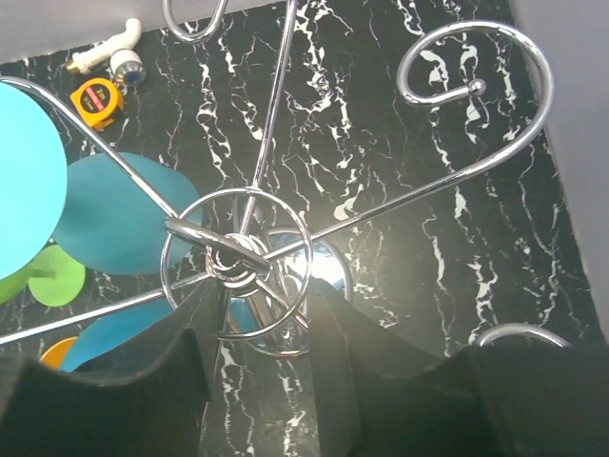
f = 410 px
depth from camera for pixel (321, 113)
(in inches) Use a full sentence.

Pixel (321, 113) sits 19.7 inches from the camera.

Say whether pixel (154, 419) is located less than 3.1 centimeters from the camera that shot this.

No

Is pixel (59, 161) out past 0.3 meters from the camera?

No

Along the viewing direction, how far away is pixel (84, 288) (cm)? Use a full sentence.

Along the camera's viewing axis, pixel (84, 288) is 47.3 centimeters out.

